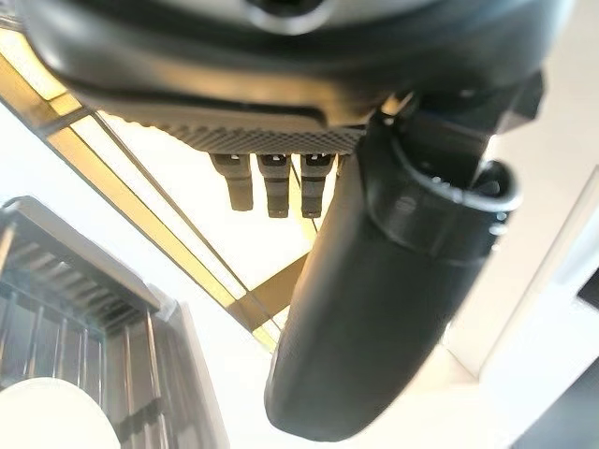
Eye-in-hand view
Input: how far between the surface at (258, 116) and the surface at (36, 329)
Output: 16.9 in
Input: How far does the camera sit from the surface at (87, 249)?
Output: 14.2 in
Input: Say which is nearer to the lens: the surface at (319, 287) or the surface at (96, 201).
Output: the surface at (319, 287)
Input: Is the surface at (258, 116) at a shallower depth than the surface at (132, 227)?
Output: yes
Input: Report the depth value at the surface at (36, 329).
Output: 13.0 in
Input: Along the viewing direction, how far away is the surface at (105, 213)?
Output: 16.2 in
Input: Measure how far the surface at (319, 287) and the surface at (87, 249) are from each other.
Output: 16.0 in
